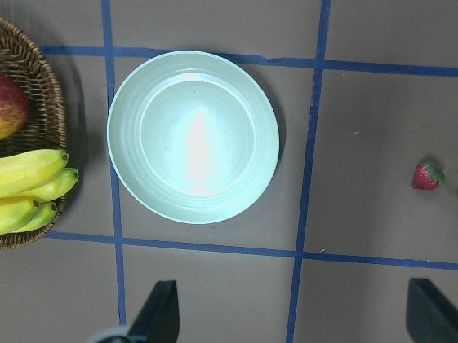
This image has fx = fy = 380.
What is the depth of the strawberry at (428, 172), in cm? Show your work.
True size ~ 3.0 cm
Edges: (428, 162), (428, 189)
Apparent size = 189 - 162 = 27 px
Distance from the camera = focal length * true size / apparent size = 380 * 3.0 / 27 = 42.2 cm
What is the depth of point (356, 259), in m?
0.492
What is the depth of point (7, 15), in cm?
41.9
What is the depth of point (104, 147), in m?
0.460
